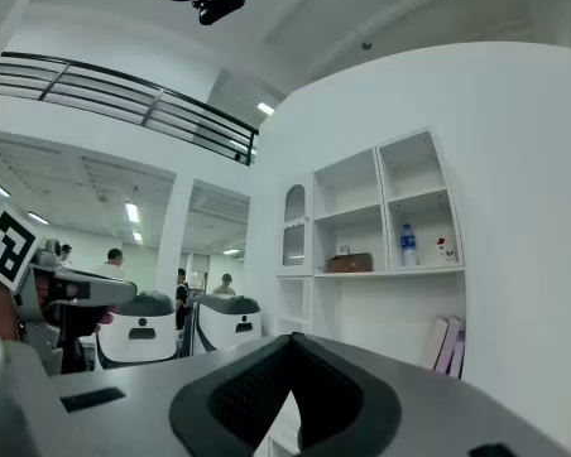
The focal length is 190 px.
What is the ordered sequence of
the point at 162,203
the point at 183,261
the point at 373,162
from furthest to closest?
1. the point at 183,261
2. the point at 162,203
3. the point at 373,162

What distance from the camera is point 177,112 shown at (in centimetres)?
253.2

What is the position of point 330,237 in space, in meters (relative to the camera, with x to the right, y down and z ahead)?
(0.284, 0.060, 1.180)

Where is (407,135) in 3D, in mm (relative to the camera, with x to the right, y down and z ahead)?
(594, -464, 787)

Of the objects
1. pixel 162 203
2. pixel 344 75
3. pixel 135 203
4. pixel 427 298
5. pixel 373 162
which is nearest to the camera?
pixel 427 298

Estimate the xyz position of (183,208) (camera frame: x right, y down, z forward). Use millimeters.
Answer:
(-1193, -235, 2094)

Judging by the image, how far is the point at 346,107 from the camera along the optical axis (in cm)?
155.1

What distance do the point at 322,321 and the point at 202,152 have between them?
8.128 feet

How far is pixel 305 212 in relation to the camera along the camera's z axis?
1.147m

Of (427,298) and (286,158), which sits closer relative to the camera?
(427,298)

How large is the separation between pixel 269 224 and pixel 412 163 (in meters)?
1.472

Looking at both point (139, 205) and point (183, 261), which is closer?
point (139, 205)

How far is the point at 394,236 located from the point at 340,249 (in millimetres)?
431

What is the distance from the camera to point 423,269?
2.016 ft

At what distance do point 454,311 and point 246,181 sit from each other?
272.4 centimetres

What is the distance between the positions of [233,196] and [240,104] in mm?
2721

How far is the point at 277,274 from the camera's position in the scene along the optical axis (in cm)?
119.7

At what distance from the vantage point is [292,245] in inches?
45.89

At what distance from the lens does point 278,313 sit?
1128 millimetres

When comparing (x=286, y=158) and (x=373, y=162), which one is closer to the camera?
(x=373, y=162)

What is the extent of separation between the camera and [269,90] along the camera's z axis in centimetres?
401.9

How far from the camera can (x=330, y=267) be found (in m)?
1.002

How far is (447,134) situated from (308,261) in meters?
1.109
